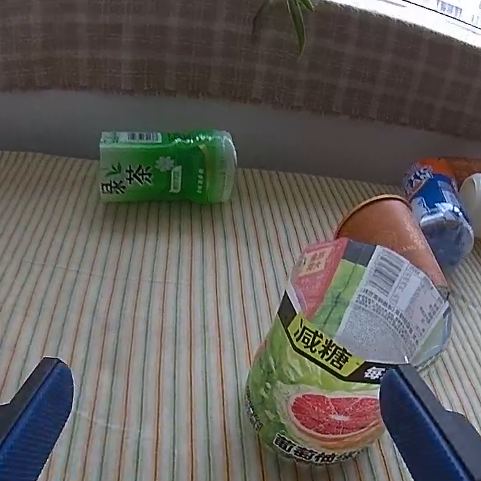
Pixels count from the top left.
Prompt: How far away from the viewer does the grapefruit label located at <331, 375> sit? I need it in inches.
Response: It's about 6.5 in away.

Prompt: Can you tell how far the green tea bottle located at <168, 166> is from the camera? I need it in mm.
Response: It's roughly 349 mm from the lens.

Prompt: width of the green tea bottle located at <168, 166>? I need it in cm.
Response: Probably around 5.9 cm.

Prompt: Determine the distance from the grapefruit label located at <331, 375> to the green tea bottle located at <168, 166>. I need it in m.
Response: Looks like 0.239 m.

